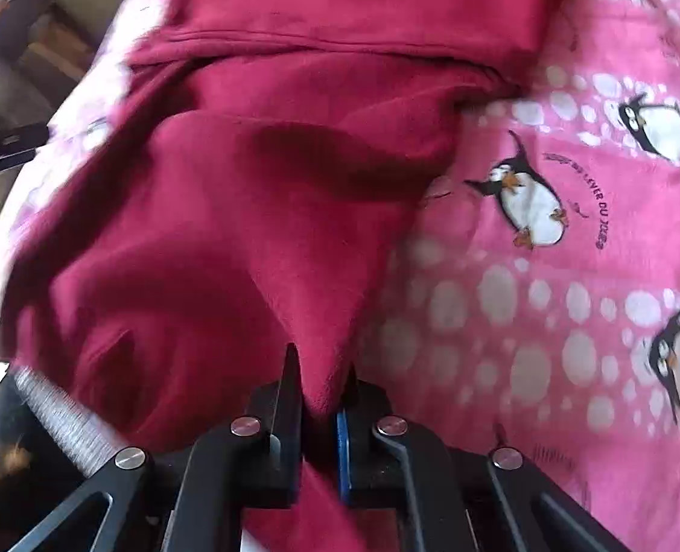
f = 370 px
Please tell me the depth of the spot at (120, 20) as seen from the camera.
0.409 meters
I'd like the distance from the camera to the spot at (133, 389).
0.190 meters
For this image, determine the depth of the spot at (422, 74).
0.193 meters
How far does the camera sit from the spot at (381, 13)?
0.220 meters
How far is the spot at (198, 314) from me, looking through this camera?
0.194 meters
